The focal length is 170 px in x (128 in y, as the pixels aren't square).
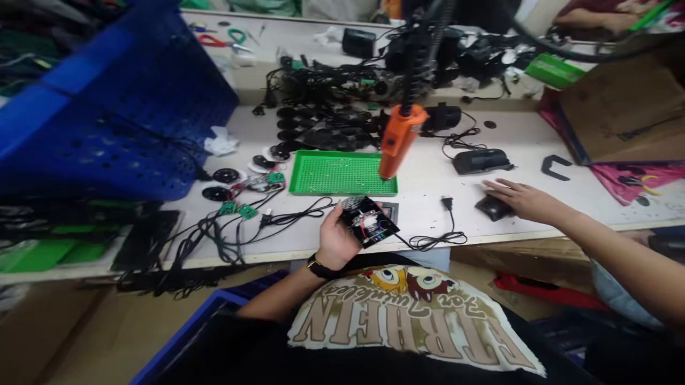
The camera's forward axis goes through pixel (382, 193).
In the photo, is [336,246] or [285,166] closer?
[336,246]

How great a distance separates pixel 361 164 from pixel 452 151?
27.7cm

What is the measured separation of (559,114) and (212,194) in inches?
40.53

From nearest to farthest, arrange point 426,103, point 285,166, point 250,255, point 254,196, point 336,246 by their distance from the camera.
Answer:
1. point 336,246
2. point 250,255
3. point 254,196
4. point 285,166
5. point 426,103

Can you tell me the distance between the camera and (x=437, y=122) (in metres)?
0.45

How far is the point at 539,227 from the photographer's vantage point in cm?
43.8

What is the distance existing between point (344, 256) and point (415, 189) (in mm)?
268

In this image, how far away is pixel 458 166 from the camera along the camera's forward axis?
0.47 meters

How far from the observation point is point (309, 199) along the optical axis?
480 millimetres

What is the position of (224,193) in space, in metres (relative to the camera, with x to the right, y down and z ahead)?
(-0.335, -0.001, 0.366)

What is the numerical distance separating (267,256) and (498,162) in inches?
23.75

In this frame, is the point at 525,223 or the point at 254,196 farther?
the point at 525,223

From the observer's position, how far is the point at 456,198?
1.489 ft

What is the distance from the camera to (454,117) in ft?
1.54

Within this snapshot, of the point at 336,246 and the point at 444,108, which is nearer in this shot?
the point at 336,246

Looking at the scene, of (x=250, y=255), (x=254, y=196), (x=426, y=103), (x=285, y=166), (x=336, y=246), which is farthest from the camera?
(x=426, y=103)

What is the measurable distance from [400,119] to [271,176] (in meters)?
0.38

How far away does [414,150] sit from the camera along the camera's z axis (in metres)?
0.49

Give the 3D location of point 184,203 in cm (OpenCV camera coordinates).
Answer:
(-43.3, 2.6, 37.7)

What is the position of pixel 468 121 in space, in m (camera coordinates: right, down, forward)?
(0.277, -0.312, 0.554)

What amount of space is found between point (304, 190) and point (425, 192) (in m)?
0.30

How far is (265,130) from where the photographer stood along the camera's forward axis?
1.554 ft

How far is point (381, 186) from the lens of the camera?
0.43 m
